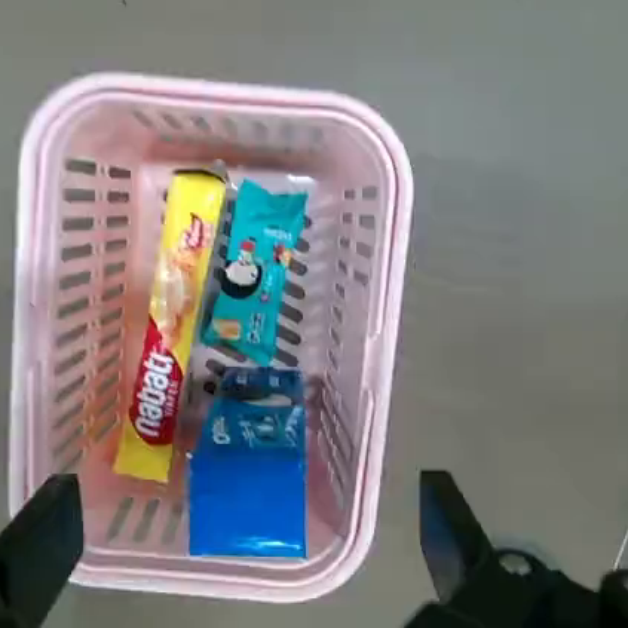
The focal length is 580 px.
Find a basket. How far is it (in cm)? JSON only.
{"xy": [49, 257], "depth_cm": 30.5}
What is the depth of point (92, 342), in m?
0.377
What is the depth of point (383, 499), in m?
0.469
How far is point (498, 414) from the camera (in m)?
0.461
